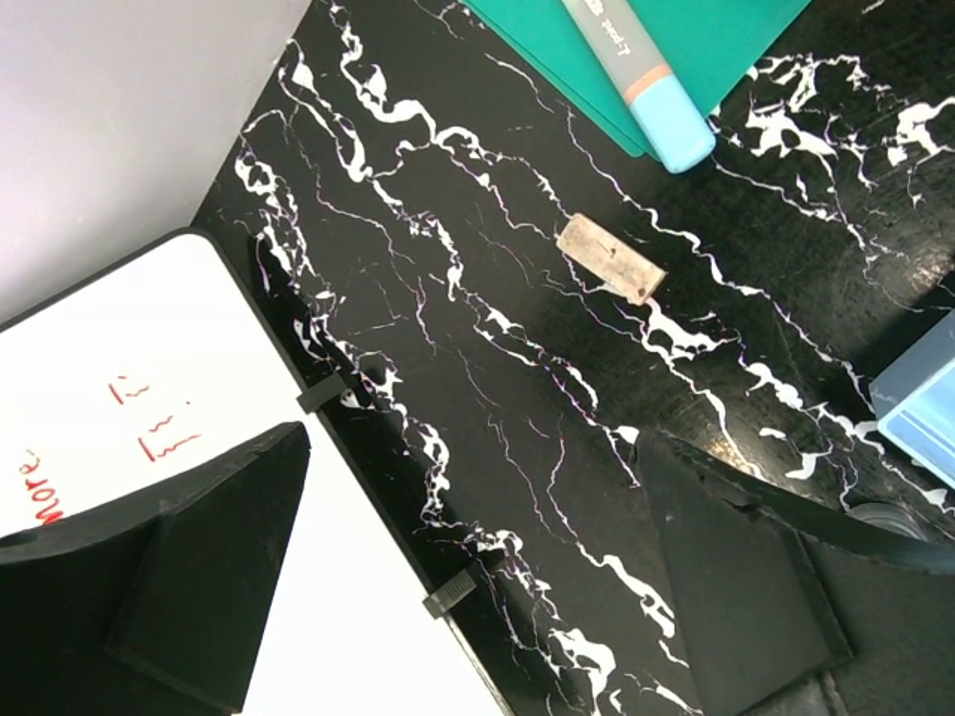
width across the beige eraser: 21 mm
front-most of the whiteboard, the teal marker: the teal marker
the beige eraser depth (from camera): 289 mm
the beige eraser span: 55 mm
